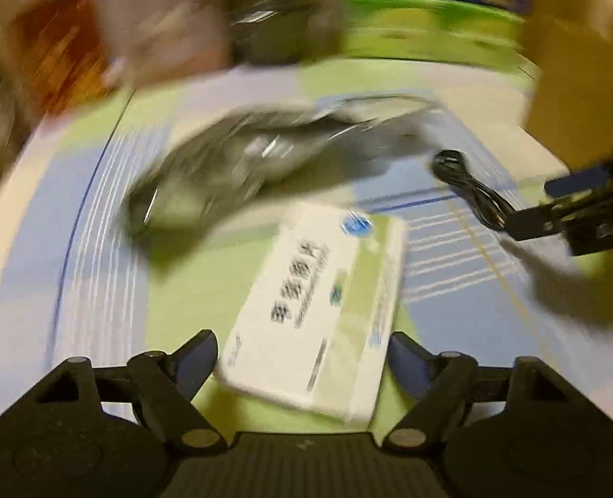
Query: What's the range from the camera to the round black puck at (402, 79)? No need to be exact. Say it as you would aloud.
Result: not in the image
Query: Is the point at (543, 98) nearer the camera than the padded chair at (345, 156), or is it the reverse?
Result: padded chair not visible
Query: Under 3.8 inches from the camera, the checked tablecloth at (88, 254)? (Y/N)
Result: N
